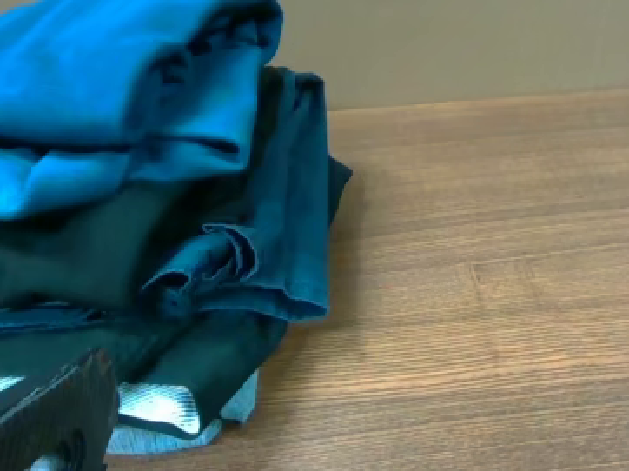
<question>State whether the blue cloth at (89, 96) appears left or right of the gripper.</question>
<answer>Left.</answer>
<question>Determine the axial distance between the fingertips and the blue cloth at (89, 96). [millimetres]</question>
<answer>Roughly 193 millimeters.</answer>
